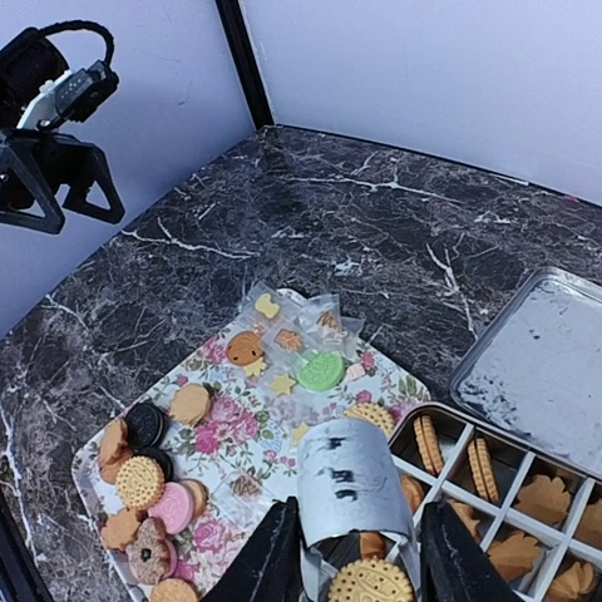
[request] Does the round tan cookie at 141,482 lie closer than 20 inches to the tips of the claw? Reply YES or NO.
[reply] YES
[request] how far away is the floral tray at 238,452 from the camera in this shot
[reply] 13.3 inches
[request] Horizontal alignment with the floral tray at 238,452 requires moving which way, left or right?
[reply] left
